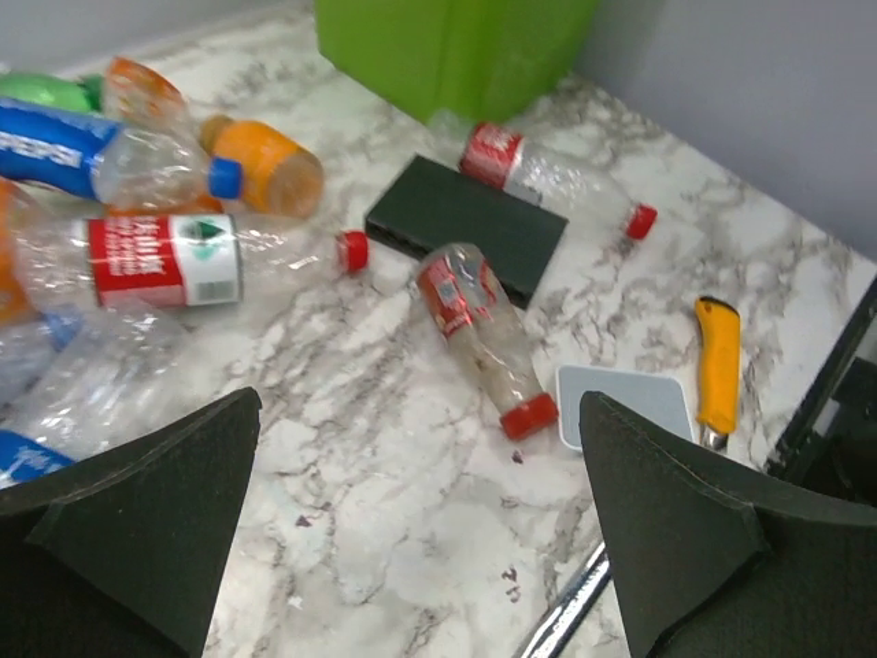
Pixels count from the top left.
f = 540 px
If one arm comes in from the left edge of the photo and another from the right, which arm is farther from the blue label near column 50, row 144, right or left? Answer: right
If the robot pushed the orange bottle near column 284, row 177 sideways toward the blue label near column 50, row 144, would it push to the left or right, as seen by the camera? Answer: left
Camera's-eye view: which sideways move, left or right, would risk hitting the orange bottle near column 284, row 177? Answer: left
